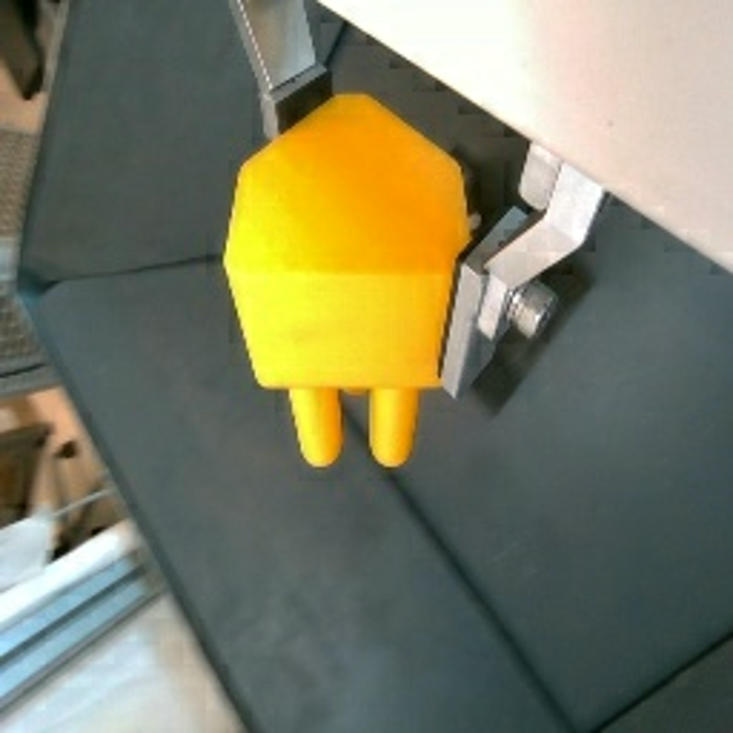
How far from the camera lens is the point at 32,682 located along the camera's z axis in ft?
1.24

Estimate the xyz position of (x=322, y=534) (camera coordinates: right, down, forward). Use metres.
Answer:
(-0.035, 0.121, 0.431)

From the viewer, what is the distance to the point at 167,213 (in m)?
0.48

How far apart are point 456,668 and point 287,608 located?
0.16 meters

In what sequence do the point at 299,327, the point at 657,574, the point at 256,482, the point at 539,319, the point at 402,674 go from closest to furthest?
the point at 539,319 < the point at 299,327 < the point at 657,574 < the point at 402,674 < the point at 256,482

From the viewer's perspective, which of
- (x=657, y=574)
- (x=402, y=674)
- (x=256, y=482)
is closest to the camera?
(x=657, y=574)

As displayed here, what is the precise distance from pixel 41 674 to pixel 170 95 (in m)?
0.41

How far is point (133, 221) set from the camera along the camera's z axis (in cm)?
47.9

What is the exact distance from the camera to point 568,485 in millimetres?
376

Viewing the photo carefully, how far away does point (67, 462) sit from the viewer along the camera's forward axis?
2399 mm

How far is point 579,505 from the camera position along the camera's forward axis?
37.4 centimetres

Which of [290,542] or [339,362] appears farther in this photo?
[290,542]

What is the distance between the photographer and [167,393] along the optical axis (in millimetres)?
466

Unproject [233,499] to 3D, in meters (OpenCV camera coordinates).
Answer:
(-0.122, 0.098, 0.437)

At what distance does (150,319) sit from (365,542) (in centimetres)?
29.5

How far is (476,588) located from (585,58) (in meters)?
0.42

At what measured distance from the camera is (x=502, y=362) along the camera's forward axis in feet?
1.25

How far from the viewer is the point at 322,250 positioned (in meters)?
0.12

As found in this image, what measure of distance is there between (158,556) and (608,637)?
40.6 cm

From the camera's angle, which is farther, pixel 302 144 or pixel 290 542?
pixel 290 542

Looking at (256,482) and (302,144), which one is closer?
(302,144)

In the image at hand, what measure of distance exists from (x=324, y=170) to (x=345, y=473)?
34.5 cm

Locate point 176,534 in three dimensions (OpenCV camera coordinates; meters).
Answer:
(-0.174, 0.120, 0.426)
